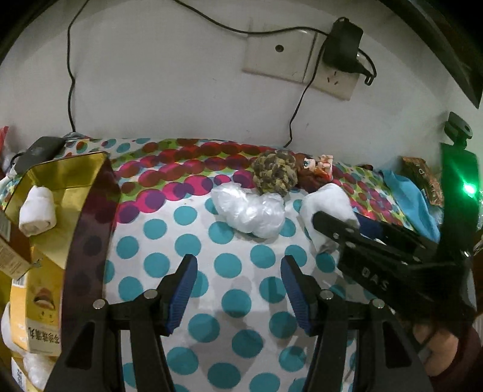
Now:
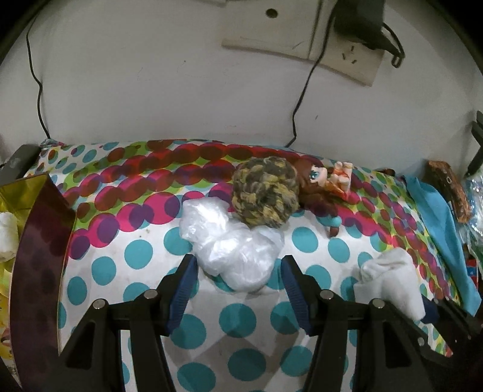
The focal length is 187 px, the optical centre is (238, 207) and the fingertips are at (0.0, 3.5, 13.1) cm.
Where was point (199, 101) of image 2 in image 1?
[221, 110]
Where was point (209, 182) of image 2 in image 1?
[232, 169]
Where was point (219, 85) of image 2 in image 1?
[238, 99]
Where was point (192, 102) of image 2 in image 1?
[216, 110]
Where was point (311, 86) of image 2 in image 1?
[303, 102]
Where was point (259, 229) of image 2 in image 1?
[272, 195]
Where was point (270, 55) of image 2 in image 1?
[276, 78]
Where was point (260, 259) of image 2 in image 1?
[277, 211]
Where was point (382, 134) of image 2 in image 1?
[359, 136]
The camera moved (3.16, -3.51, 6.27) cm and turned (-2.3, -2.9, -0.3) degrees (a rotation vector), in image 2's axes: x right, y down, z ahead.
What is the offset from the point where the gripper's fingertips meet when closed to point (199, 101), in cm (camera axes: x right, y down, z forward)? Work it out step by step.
Same point in image 1: (221, 110)
Lens distortion: too large to triangulate
Estimated depth ≈ 17.8 cm
Right of the camera ≈ -4.3 cm
Down from the camera ≈ -11.6 cm
From the fingertips = (right, down, depth) − fingertips = (-4.3, -11.6, 17.8) − (0.0, 3.5, 13.1) = (-4.3, -15.1, 4.7) cm
Between the fingers? no
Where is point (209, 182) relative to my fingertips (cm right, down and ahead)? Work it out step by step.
Same point in image 1: (232, 169)
Lens distortion: small
Corrected for the turn = (232, 169) rotated by (2.3, 2.9, 0.3) degrees = (242, 161)
Disparity in x = 242 − 209 = 33 px
Pixels from centre = 242 − 238 = 4 px
Depth = (focal length × move right − pixels from centre × move ahead) ÷ disparity = (187 × 3.16 − 4 × 6.27) ÷ 33 = (590.92 − 25.08) ÷ 33 = 565.84 ÷ 33 = 17.1 cm
Right of the camera = (x − centre x) × depth ÷ focal length = (209 − 238) × 17.1 ÷ 187 = -2.7 cm
Down from the camera = (y − centre y) × depth ÷ focal length = (182 − 207) × 17.1 ÷ 187 = -2.3 cm
From the fingertips = (right, down, depth) − fingertips = (-2.7, -2.3, 17.1) − (0.0, 3.5, 13.1) = (-2.7, -5.8, 4.0) cm
Between the fingers? no
